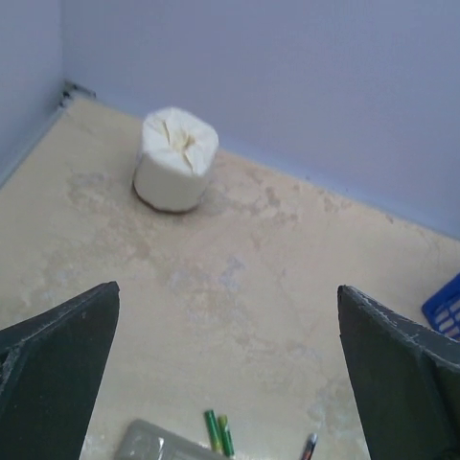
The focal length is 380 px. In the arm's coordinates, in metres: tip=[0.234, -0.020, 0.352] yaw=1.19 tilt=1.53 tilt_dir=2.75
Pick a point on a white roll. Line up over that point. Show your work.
White roll: at (178, 143)
Where the gripper would land: (136, 444)
Gap right in the picture ≈ -0.017 m (as if seen from straight overhead; perspective puts the point's pixel right of the landing spot)
Gap up in the picture ≈ 0.357 m
Picture right, in the arm's axes = (cos(yaw), sin(yaw)) = (cos(1.19), sin(1.19)) = (0.372, 0.928)
Picture up, in the arm's axes = (-sin(yaw), cos(yaw)) = (-0.928, 0.372)
Move = gap right × picture right + gap up × picture up = -0.017 × (0.372, 0.928) + 0.357 × (-0.928, 0.372) = (-0.338, 0.117) m
Target = tip + move = (0.234, -0.020) + (-0.338, 0.117) = (-0.104, 0.097) m
Distance to move = √((-0.338)² + 0.117²) = 0.358 m
Already lined up (within 0.02 m)? 0.358 ≥ 0.02, so no
